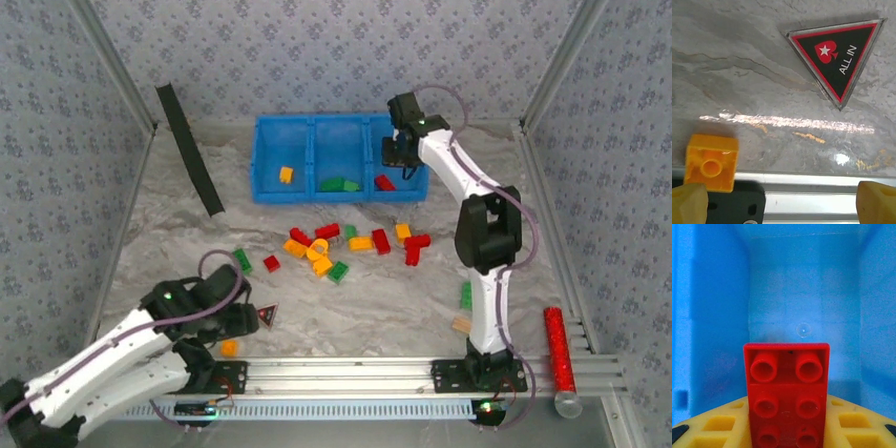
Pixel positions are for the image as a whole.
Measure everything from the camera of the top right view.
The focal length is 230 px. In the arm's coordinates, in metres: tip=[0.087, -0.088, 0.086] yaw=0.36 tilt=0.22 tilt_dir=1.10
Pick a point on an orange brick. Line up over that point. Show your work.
Orange brick: at (711, 161)
Spot straight below the gripper: (761, 122)
Error right in the picture ≈ -0.035 m
Error up in the picture ≈ -0.019 m
Picture right, in the arm's axes = (cos(yaw), sin(yaw)) = (cos(0.36), sin(0.36)) = (0.936, 0.352)
Picture up, in the arm's axes = (-sin(yaw), cos(yaw)) = (-0.352, 0.936)
Move = error right × picture right + error up × picture up = -0.035 × (0.936, 0.352) + (-0.019) × (-0.352, 0.936) = (-0.026, -0.030) m
Target = tip + move = (0.087, -0.088) + (-0.026, -0.030) = (0.061, -0.118) m
Distance to move = √((-0.026)² + (-0.030)²) = 0.040 m
Lined up before moving (within 0.02 m)? 0.040 ≥ 0.02, so no
